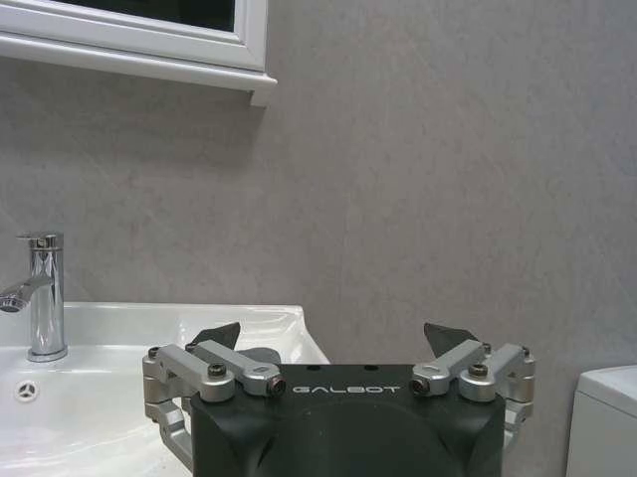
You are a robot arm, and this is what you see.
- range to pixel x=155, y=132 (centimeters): 66.8
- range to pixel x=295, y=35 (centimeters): 71.4
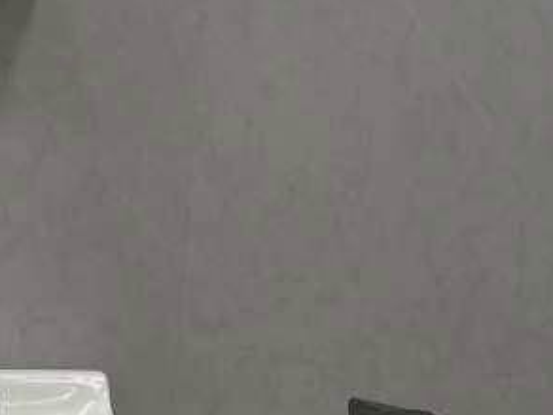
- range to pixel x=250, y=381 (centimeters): 79.4
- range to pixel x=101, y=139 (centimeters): 72.0
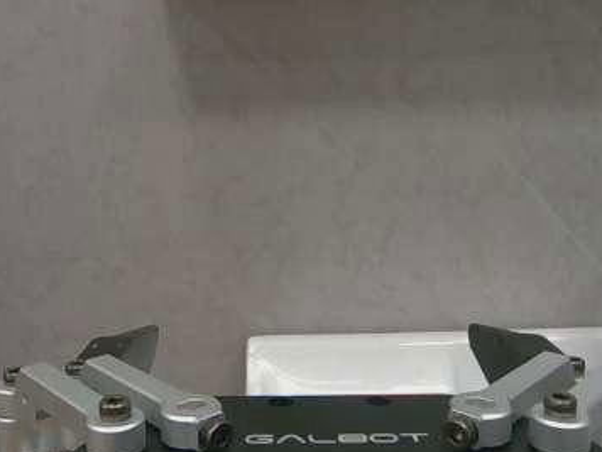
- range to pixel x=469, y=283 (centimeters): 72.5
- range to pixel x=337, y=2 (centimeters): 64.7
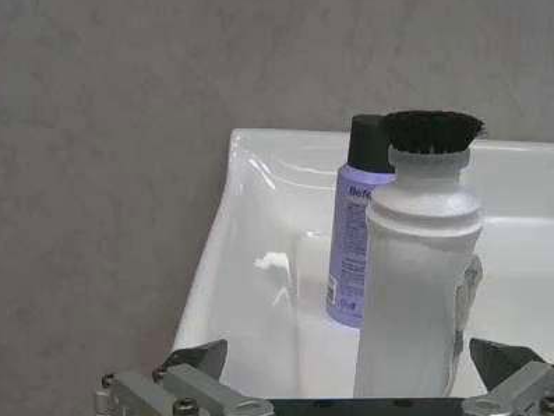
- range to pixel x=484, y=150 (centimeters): 49.1
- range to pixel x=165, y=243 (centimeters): 55.3
